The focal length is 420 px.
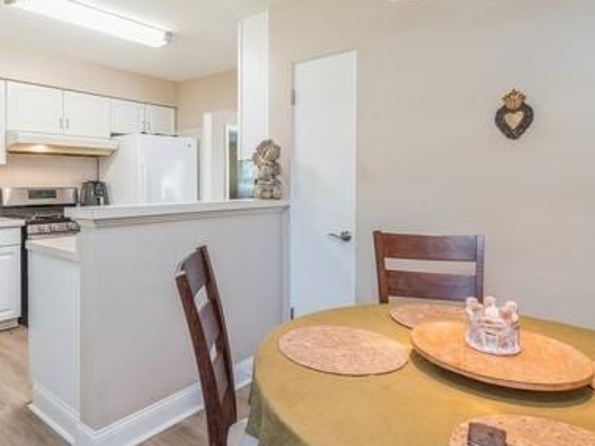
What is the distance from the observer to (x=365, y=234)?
262cm

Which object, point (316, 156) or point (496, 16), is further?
point (316, 156)

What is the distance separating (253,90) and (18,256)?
2.40 meters

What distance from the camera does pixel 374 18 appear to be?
97.0 inches

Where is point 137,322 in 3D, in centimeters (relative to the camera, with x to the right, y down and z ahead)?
(-79, 48, 200)

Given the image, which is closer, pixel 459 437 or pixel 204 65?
pixel 459 437

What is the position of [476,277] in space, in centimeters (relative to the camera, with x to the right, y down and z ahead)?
(71, 21, 188)

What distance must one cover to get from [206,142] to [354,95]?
2496 mm

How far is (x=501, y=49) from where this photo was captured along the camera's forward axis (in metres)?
2.15

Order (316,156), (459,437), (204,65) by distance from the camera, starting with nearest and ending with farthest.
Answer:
(459,437)
(316,156)
(204,65)

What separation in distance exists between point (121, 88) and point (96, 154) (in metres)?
0.78

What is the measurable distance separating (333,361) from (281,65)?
222cm

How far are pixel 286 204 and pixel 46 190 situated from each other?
263 cm

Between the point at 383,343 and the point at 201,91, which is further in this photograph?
the point at 201,91

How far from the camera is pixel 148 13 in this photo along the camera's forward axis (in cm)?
279

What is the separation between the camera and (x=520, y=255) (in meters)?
2.21

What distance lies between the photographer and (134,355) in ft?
6.55

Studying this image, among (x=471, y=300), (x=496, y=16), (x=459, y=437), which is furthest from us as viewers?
(x=496, y=16)

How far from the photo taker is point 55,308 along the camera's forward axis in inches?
79.1

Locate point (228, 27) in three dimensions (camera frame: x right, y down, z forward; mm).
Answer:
(-561, -1568, 3183)

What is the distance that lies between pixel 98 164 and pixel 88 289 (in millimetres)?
3120

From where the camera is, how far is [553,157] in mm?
2083

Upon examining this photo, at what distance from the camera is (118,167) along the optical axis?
13.7 ft
